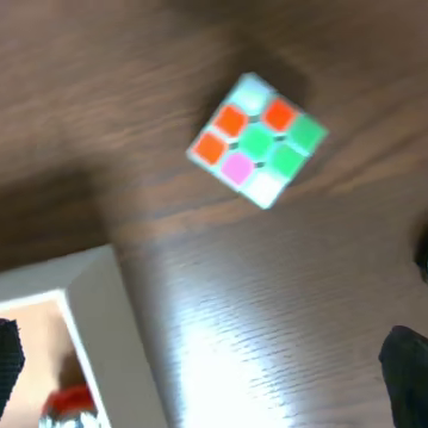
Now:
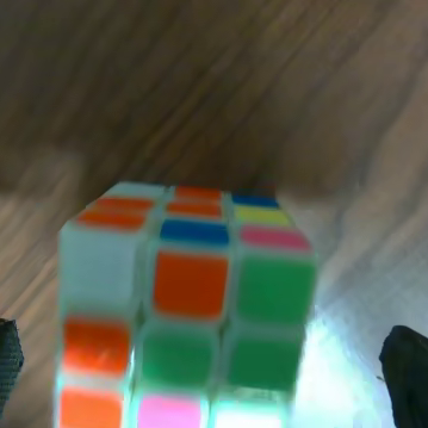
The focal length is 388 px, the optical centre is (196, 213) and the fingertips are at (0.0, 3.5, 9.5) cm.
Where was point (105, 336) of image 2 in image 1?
[236, 117]
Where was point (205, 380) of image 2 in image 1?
[261, 156]
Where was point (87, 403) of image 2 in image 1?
[213, 143]
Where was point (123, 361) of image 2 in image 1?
[236, 132]
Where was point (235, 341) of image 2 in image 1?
[280, 145]
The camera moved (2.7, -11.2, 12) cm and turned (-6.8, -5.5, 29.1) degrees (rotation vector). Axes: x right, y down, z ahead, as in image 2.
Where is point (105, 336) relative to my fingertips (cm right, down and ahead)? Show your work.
Same point in image 1: (236, 117)
Lens distortion: small
Without the rotation = (236, 117) rotated by (6.8, 5.5, -29.1) degrees = (208, 50)
Parallax in y = 50 - 336 = -286 px
Pixels from centre = 50 - 213 = -163 px
Depth = (focal length · move down - pixels from centre · move ahead) / parallax = (388 · (-11.2) - (-163) · 12) / (-286) = (-4345.6 - (-1956)) / (-286) = -2389.6 / (-286) = 8.4 cm
Right of the camera = (x - centre x) · depth / focal length = (105 - 196) · 8.4 / 388 = -2.0 cm
Down from the camera = (y - centre y) · depth / focal length = (336 - 213) · 8.4 / 388 = 2.7 cm
From the fingertips = (right, down, depth) - fingertips = (-2.0, 2.7, 8.4) - (0.0, 3.5, 9.5) = (-2.0, -0.8, -1.1) cm
Is that point where the fingertips would close? maybe
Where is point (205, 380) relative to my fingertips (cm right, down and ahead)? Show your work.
Same point in image 1: (261, 156)
Lens distortion: small
Without the rotation = (261, 156) rotated by (6.8, 5.5, -29.1) degrees = (251, 73)
Parallax in y = 73 - 380 = -307 px
Pixels from centre = 73 - 213 = -140 px
Depth = (focal length · move down - pixels from centre · move ahead) / parallax = (388 · (-11.2) - (-140) · 12) / (-307) = (-4345.6 - (-1680)) / (-307) = -2665.6 / (-307) = 8.7 cm
Right of the camera = (x - centre x) · depth / focal length = (205 - 196) · 8.7 / 388 = 0.2 cm
Down from the camera = (y - centre y) · depth / focal length = (380 - 213) · 8.7 / 388 = 3.7 cm
From the fingertips = (right, down, depth) - fingertips = (0.2, 3.7, 8.7) - (0.0, 3.5, 9.5) = (0.2, 0.2, -0.8) cm
Is that point where the fingertips would close? yes
